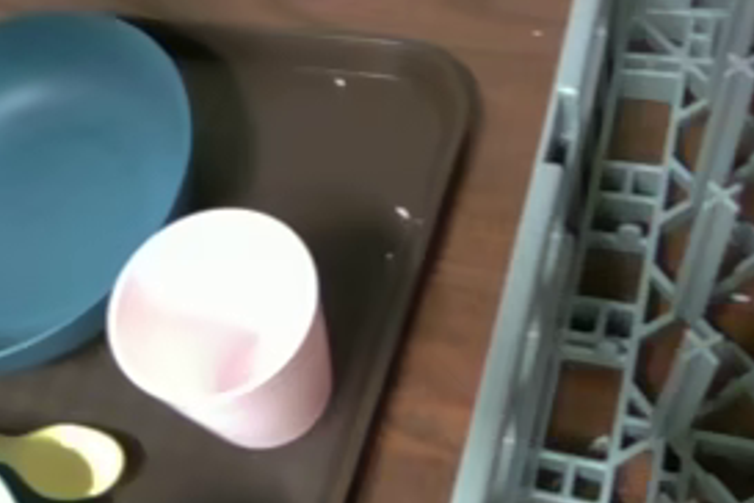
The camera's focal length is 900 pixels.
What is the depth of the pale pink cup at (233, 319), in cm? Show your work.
Actual size ~ 7.7 cm
Edges: (186, 415), (281, 225)
Size in pixels = sqrt((281 - 186)**2 + (415 - 225)**2) = 212 px
Depth = focal length * actual size / size in pixels = 900 * 7.7 / 212 = 32.7 cm
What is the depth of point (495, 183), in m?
0.411
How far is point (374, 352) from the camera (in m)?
0.388
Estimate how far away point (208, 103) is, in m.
0.473
